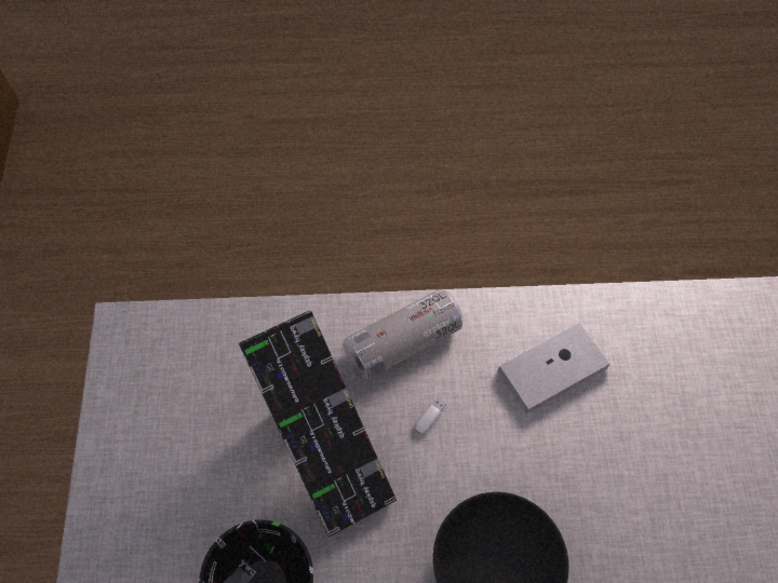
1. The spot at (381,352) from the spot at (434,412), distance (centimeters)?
9.0 centimetres
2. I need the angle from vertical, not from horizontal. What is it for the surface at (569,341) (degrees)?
90 degrees
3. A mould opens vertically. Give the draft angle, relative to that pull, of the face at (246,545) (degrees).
37 degrees
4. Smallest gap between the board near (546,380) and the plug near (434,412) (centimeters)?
7.3 centimetres
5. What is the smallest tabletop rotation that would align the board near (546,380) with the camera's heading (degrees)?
60 degrees
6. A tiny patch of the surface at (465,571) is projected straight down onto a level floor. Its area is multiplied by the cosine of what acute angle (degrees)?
0 degrees
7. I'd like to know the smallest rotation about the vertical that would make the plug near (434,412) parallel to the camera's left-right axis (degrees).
53 degrees
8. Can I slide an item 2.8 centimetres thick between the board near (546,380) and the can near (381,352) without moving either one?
yes
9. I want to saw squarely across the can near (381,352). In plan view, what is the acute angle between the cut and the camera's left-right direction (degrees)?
59 degrees
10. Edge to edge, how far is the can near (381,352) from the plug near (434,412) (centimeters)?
5.5 centimetres
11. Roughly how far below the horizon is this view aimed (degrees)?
62 degrees
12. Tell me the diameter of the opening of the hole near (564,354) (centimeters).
1.5 centimetres
